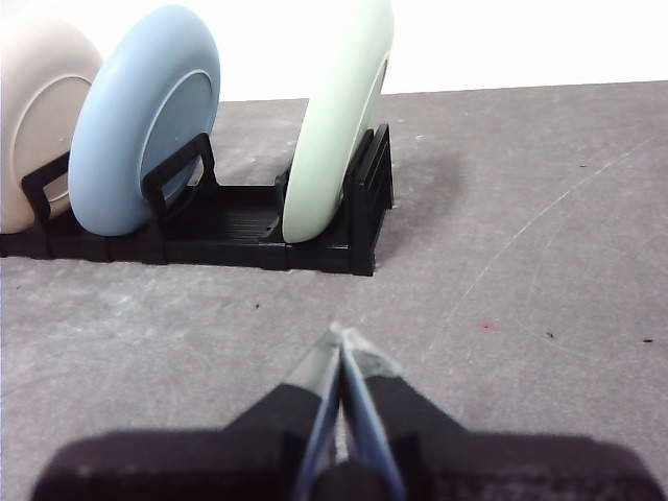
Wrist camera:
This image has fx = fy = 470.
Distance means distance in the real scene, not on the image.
Euclidean distance pixel column 579, row 327 to pixel column 451, row 74:
53.7 cm.
nearer of pixel column 32, row 312 and pixel column 329, row 157:
Pixel column 329, row 157.
viewer distance to pixel column 468, row 101:
67.2 cm.
pixel column 591, row 413/pixel column 451, row 74 farther from lens:
Pixel column 451, row 74.
depth of pixel column 579, row 327:
29.1 cm.
lens-to-pixel column 603, row 192 distance:
42.1 cm.
